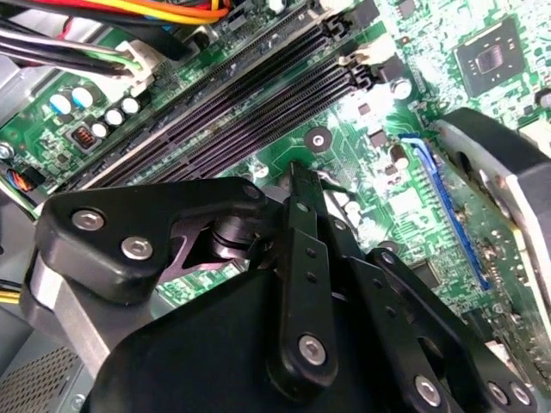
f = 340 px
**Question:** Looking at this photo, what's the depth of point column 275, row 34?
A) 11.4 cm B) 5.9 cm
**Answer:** A

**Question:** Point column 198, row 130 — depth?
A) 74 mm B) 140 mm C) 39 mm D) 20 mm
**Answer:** B

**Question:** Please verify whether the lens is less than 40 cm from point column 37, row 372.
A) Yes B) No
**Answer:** A

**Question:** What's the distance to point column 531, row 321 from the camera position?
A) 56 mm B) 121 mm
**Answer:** B

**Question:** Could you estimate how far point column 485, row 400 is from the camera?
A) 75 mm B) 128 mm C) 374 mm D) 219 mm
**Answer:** A

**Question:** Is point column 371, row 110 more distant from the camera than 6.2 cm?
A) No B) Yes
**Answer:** B

